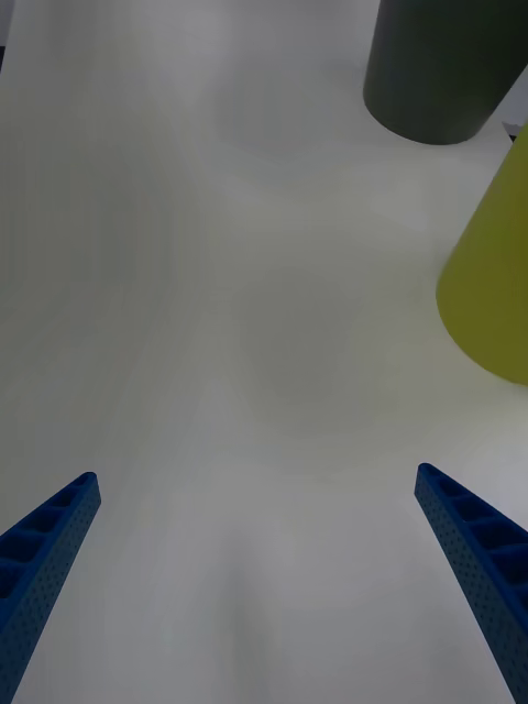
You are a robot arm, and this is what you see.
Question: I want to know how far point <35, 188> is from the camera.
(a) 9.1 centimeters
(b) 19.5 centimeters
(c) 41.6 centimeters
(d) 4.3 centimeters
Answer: (c)

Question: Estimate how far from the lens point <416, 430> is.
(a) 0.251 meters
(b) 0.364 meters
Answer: (b)

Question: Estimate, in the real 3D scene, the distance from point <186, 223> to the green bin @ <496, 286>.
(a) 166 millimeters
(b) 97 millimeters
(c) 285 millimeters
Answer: (c)

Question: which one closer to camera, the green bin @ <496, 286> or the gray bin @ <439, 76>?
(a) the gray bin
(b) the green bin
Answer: (b)

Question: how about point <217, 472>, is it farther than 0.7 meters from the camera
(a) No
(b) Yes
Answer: (a)

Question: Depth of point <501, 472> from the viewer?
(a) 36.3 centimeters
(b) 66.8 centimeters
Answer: (a)

